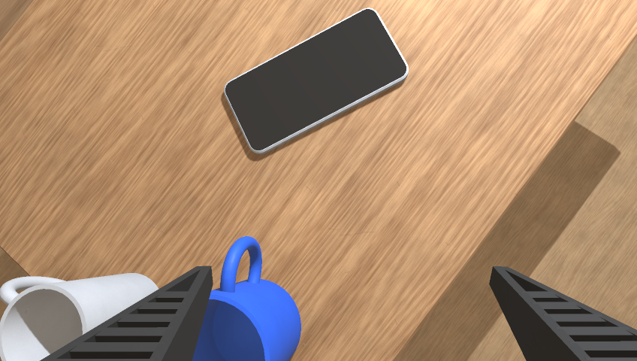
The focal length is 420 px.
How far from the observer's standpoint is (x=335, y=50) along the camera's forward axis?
1.231 feet

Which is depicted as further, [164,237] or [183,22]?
[183,22]

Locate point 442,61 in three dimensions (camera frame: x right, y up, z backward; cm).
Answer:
(10.9, 10.5, -36.9)

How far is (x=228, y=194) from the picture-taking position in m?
0.379

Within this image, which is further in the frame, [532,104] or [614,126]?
[614,126]

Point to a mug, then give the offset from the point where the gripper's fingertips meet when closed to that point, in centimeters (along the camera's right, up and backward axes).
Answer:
[258,304], offset (-4.8, -5.9, -17.7)

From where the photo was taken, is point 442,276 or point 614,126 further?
point 614,126

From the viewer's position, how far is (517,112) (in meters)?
0.354

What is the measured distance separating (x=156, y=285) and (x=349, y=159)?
0.677 feet

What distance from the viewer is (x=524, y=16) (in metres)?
0.365

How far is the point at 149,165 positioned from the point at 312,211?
161 mm

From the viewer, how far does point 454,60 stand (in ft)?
1.206

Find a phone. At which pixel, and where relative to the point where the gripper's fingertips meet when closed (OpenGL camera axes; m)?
[315,80], offset (-0.011, 0.112, -0.271)

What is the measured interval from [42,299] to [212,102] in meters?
0.209

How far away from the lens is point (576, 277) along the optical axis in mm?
941

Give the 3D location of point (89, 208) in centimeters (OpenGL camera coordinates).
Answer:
(-21.7, -2.7, -39.5)

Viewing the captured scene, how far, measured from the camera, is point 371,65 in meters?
0.369

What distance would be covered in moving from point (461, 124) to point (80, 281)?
1.067ft

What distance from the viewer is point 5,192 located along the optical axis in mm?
410
